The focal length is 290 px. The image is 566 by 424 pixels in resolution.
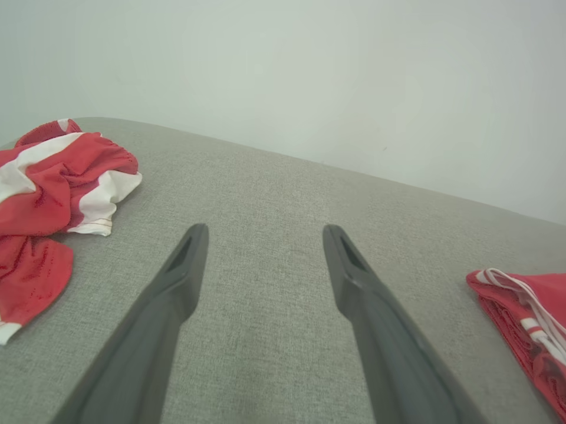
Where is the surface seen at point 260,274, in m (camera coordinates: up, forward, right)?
(-0.048, 0.219, -0.017)

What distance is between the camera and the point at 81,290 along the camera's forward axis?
0.17 meters

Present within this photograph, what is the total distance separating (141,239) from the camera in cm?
21.7

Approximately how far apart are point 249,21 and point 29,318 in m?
0.56

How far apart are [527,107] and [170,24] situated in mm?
710

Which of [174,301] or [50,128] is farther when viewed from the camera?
[50,128]

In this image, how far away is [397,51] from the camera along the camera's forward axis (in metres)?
0.54

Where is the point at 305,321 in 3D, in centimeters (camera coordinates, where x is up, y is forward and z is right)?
(-7.7, 19.7, 1.6)

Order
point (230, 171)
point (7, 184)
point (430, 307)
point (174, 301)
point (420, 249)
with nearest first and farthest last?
point (174, 301) < point (7, 184) < point (430, 307) < point (420, 249) < point (230, 171)

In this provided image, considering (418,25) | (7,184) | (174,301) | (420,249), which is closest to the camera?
(174,301)

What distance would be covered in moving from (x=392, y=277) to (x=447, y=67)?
493 mm

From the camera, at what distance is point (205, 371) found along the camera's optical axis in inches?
6.17

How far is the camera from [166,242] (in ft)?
0.72

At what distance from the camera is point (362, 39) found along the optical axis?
0.53 metres

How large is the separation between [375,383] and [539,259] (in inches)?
15.42

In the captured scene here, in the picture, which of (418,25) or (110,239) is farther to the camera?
(418,25)

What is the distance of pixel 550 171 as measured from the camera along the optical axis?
2.156 feet

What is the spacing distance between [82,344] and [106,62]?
23.51 inches

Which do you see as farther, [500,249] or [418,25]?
[418,25]

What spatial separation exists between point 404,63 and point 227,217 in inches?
19.31

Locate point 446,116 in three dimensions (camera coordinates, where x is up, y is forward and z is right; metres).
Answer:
(0.193, 0.601, 0.327)

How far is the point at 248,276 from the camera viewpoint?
0.21 metres

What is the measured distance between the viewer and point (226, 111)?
1.949 ft
